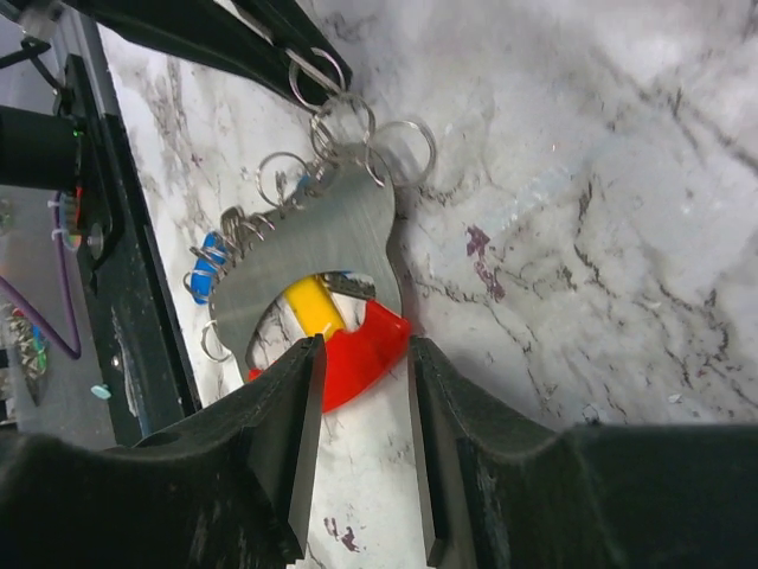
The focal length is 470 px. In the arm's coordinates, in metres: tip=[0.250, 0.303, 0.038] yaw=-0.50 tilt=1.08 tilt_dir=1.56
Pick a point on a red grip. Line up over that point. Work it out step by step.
Red grip: at (357, 357)
Where the gripper would land: (398, 344)
Offset right in the image ≈ -0.022 m
Offset up in the image ≈ -0.006 m
Image right, in the arm's axes = (cos(yaw), sin(yaw)) = (cos(-0.50), sin(-0.50)) = (0.878, -0.479)
Image up, in the arm's axes = (-sin(yaw), cos(yaw)) = (0.479, 0.878)
Move = offset right * image right + offset up * image up = -0.022 * (0.878, -0.479) + (-0.006) * (0.479, 0.878) = (-0.022, 0.005) m
Goal = tip + move = (0.250, 0.303) + (-0.022, 0.005) = (0.228, 0.308) m
Distance to move = sqrt((-0.022)^2 + 0.005^2) = 0.023 m
Lined up already (within 0.02 m)? 0.023 >= 0.02, so no
